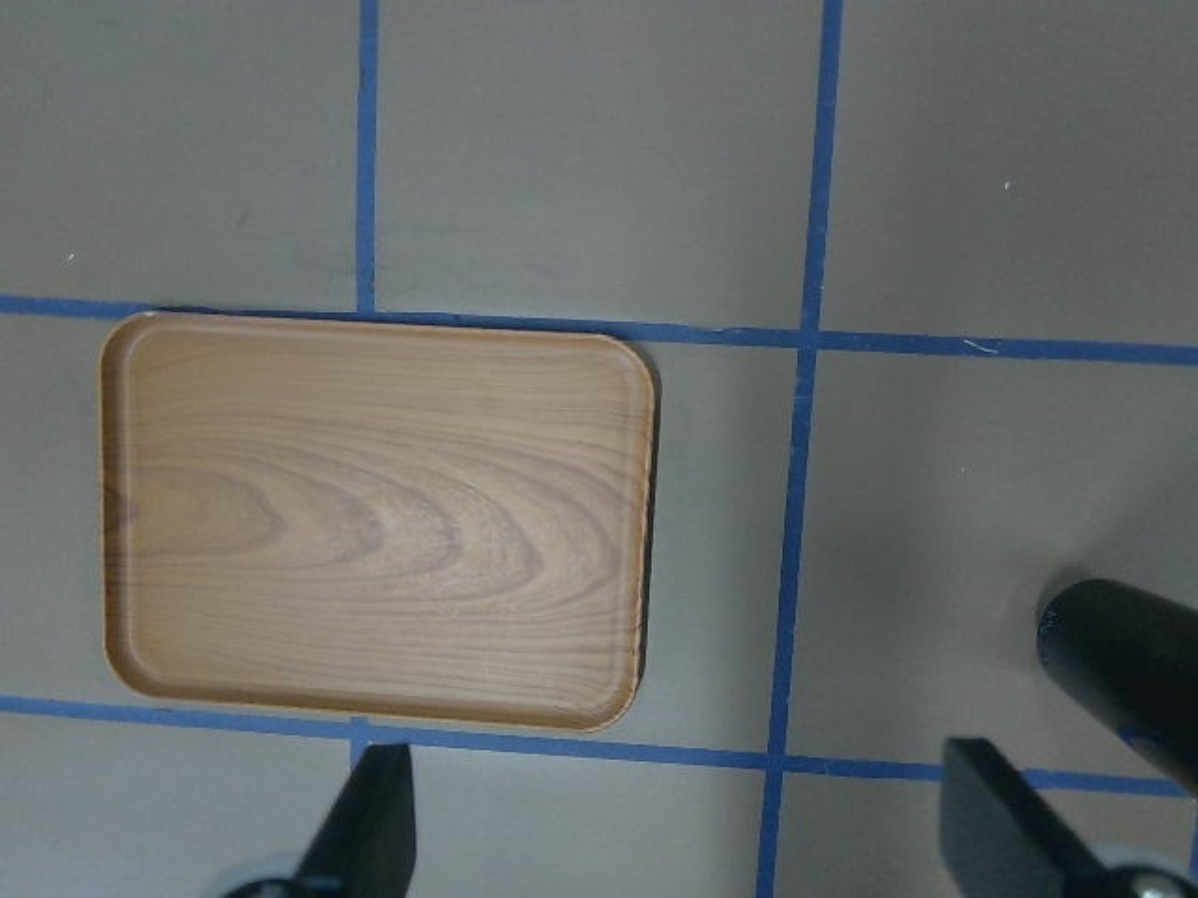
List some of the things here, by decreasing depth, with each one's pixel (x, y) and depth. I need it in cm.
- wooden tray: [433, 522]; 49.3 cm
- black cylinder: [1125, 653]; 38.5 cm

